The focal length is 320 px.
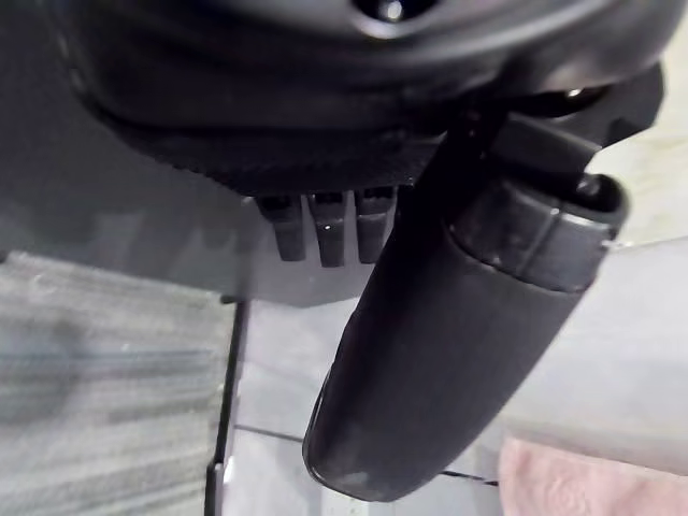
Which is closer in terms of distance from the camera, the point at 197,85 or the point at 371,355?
the point at 197,85

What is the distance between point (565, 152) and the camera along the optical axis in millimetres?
47

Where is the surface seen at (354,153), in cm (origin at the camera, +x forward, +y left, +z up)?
(6.4, 0.1, 2.3)

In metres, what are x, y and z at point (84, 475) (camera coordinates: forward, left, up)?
(0.580, 0.499, -0.372)

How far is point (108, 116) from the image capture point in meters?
0.06

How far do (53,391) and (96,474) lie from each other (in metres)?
0.18

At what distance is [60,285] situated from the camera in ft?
1.93

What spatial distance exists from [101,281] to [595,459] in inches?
32.13

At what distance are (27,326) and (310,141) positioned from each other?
2.454 feet

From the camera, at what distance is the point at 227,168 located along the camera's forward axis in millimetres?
71

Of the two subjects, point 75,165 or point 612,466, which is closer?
point 75,165

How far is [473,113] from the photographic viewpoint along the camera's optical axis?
51 millimetres

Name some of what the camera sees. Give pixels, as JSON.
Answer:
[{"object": "pink towel", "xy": [581, 484]}]

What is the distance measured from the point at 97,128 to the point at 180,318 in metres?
0.71

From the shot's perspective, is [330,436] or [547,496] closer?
[330,436]

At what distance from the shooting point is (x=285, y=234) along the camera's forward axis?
0.476ft

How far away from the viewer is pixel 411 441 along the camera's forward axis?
0.07 m

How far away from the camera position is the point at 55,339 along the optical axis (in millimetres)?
574
